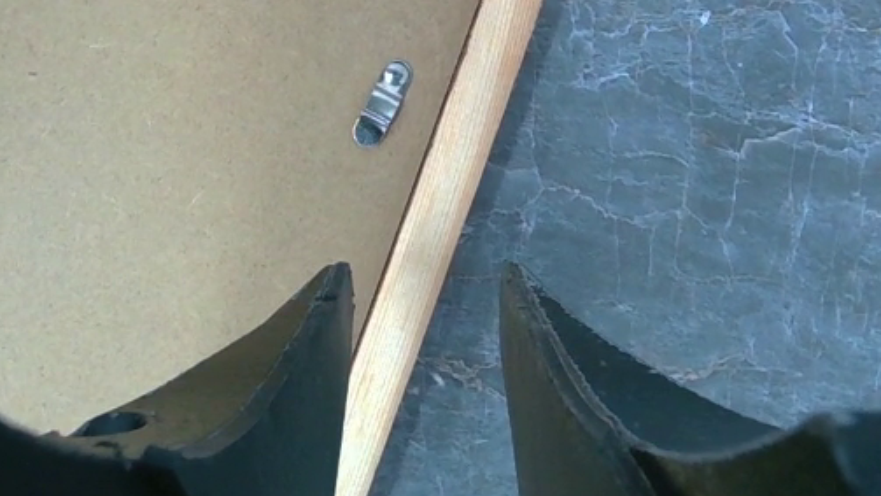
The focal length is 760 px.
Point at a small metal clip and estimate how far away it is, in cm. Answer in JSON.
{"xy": [380, 111], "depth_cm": 19.7}
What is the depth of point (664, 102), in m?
0.211
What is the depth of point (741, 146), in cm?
21.3
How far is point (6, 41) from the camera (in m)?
0.188
